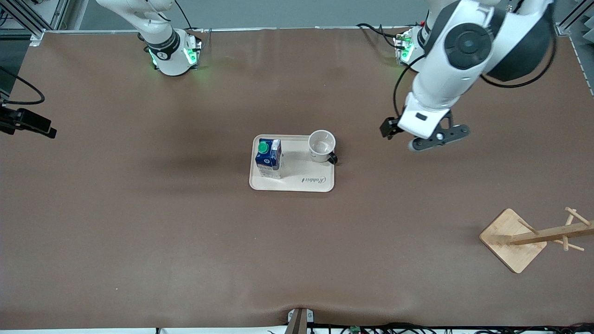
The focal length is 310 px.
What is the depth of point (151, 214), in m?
1.082
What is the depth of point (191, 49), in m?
1.294
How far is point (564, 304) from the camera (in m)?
0.948
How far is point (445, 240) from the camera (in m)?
1.027
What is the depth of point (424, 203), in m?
1.074
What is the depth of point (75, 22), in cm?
244.3
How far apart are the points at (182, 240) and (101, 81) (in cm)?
78.1
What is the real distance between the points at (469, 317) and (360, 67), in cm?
98.3
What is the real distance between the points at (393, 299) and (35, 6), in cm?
318.0
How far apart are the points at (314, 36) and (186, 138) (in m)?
0.698
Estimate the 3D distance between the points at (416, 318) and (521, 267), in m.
0.384
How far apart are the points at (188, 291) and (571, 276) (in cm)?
122.6
